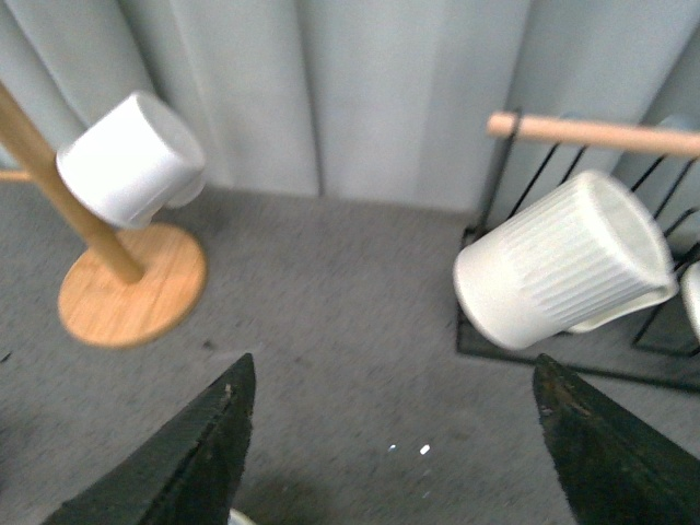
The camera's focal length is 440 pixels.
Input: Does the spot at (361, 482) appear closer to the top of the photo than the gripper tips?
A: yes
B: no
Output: B
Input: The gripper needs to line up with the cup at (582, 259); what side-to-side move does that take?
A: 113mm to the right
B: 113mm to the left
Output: A
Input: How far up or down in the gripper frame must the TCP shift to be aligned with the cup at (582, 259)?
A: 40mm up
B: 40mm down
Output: B
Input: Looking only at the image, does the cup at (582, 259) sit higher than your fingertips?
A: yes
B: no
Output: A
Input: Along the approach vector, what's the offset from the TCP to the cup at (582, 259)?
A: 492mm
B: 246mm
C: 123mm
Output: C
